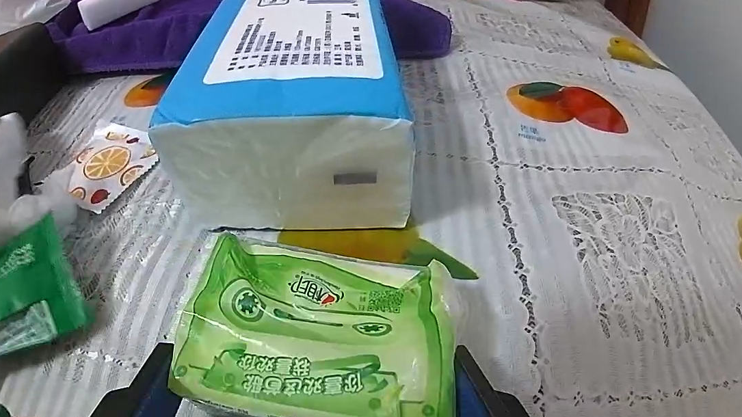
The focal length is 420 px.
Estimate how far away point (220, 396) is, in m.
0.10
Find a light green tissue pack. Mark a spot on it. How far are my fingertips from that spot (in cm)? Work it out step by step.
Where the fingertips would meet: at (315, 357), depth ~ 12.9 cm
Light green tissue pack: at (286, 335), depth ~ 10.5 cm
Ahead = object depth - fingertip depth = 10.5 - 12.9 = -2.4 cm
Right of the fingertips ~ -0.8 cm
Down from the fingertips ~ -1.2 cm
Straight-line distance = sqrt(ahead**2 + right**2 + down**2) = sqrt((-2.4)**2 + (-0.8)**2 + (-1.2)**2) = 2.8 cm
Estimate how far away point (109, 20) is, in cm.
34.8
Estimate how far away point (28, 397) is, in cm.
12.6
